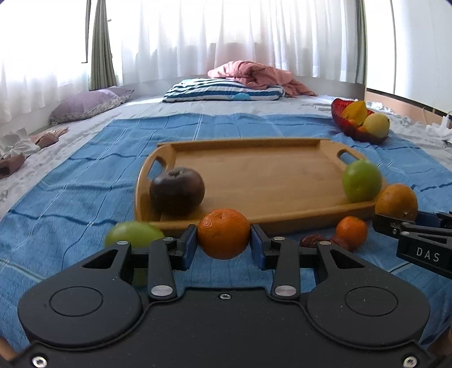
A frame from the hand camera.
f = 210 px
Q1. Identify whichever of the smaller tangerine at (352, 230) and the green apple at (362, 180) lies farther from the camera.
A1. the green apple

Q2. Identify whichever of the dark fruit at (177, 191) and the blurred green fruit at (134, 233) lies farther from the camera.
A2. the dark fruit

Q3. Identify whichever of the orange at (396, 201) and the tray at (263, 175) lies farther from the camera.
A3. the tray

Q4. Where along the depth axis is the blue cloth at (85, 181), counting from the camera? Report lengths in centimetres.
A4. about 32.5 centimetres

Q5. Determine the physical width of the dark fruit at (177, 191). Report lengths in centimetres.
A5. about 6.3 centimetres

